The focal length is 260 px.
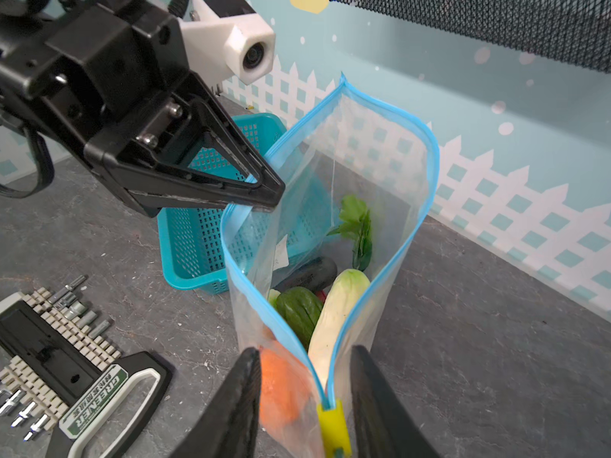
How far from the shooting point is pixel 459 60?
1.394ft

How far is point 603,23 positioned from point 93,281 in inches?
26.98

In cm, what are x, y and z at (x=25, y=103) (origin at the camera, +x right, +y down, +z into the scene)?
(-11.6, -4.9, 10.4)

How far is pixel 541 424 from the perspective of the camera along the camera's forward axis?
35.7 cm

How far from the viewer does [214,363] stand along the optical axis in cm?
36.8

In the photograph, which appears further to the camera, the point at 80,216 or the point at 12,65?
the point at 80,216

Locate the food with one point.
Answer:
[335,317]

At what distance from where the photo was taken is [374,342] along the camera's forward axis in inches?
15.79

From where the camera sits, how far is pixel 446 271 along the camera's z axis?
487 millimetres

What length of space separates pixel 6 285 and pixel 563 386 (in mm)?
862

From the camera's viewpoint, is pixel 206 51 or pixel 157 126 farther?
pixel 206 51

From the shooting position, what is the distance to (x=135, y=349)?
1.211 ft

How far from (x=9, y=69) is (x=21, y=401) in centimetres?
40.9

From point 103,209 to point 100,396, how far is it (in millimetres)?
331

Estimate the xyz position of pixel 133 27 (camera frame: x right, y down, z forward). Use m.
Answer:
(-0.079, -0.087, 0.115)

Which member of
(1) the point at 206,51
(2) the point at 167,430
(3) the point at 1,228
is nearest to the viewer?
(1) the point at 206,51

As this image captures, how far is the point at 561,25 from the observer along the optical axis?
0.230 metres

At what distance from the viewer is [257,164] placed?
0.512 feet
